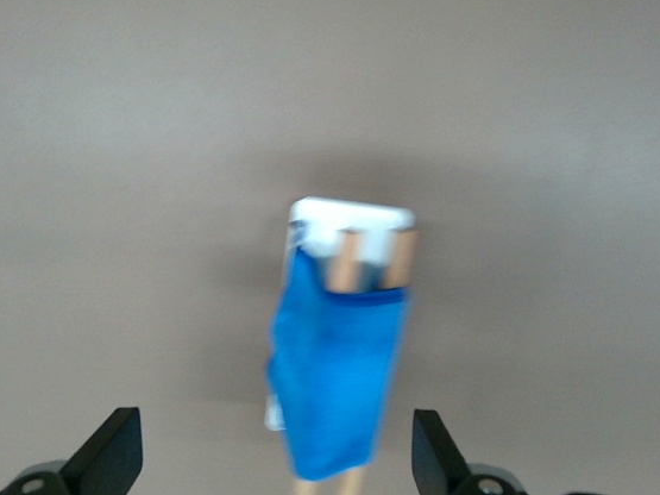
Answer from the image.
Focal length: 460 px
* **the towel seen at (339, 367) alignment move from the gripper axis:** Right 1.4 in, then down 1.2 in.
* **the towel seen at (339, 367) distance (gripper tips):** 7.1 in.
